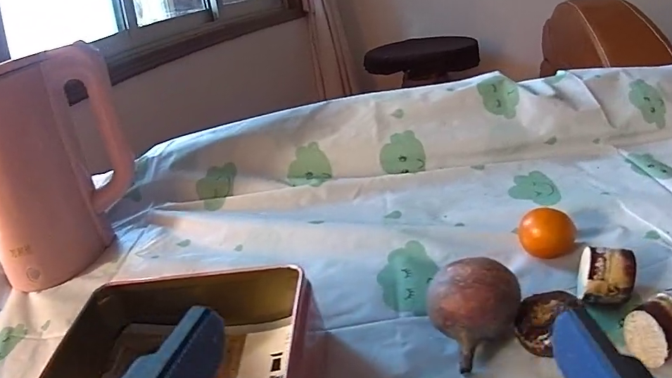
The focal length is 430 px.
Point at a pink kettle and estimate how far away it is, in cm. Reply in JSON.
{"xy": [41, 204], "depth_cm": 30.1}
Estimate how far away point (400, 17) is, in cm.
243.7
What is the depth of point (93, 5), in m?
1.083
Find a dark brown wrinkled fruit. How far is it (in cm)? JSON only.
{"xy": [475, 293], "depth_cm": 19.7}
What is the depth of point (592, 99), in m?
0.419
